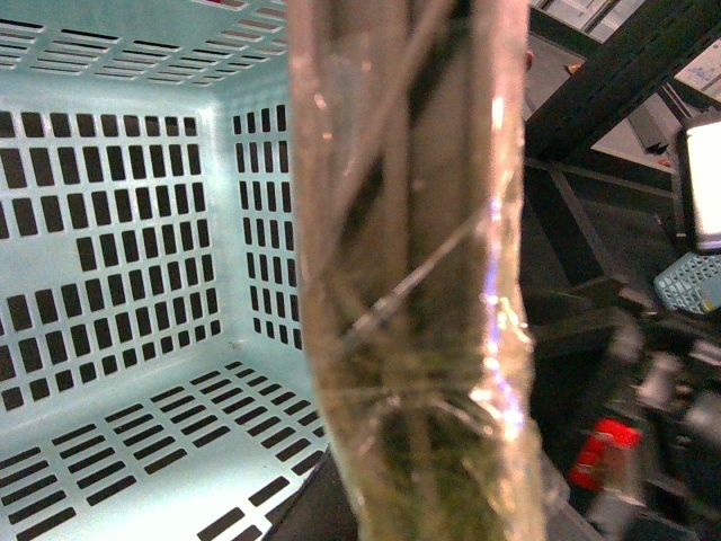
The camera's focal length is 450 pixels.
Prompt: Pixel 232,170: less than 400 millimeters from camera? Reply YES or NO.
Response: YES

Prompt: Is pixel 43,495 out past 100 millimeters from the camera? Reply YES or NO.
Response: YES

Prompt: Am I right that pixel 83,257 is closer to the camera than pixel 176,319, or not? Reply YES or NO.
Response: YES

